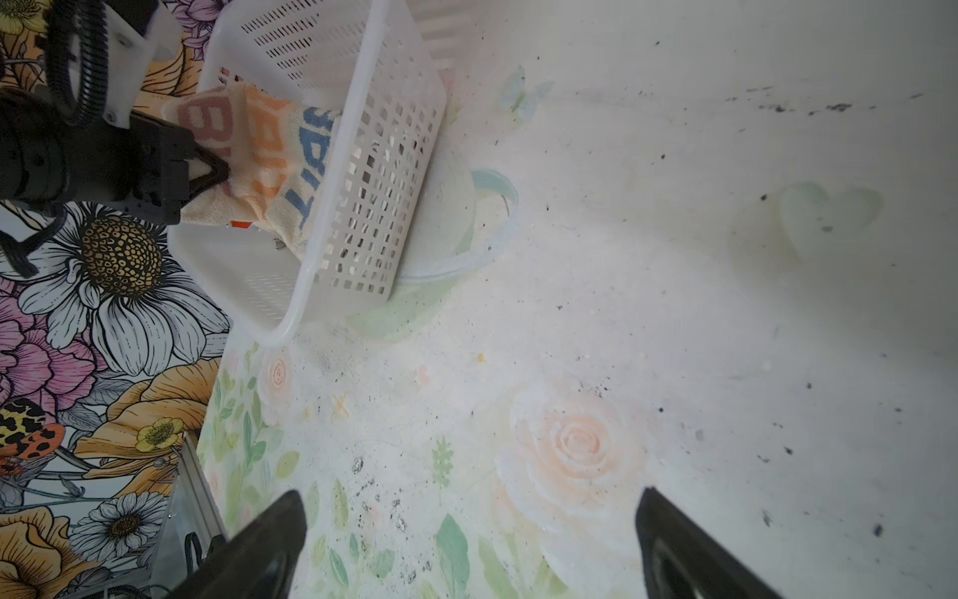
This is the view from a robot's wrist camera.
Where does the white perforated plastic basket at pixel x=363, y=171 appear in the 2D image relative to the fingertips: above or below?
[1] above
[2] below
1
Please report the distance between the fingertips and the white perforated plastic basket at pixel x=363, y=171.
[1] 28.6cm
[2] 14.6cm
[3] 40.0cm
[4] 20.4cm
4
